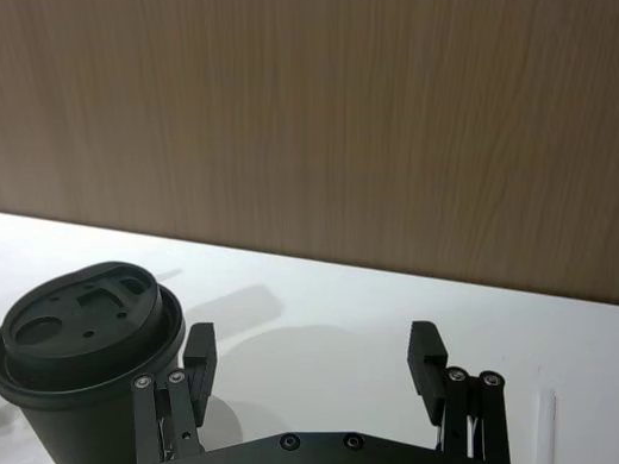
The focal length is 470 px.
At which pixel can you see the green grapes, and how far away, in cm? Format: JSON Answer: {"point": null, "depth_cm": null}
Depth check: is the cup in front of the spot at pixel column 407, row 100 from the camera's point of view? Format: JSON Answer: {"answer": true}
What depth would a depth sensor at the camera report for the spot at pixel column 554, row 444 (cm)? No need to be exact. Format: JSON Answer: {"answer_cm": 28}
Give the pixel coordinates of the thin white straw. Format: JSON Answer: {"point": [543, 455]}
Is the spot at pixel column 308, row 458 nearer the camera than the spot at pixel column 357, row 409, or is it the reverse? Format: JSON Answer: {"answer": "spot at pixel column 308, row 458"}
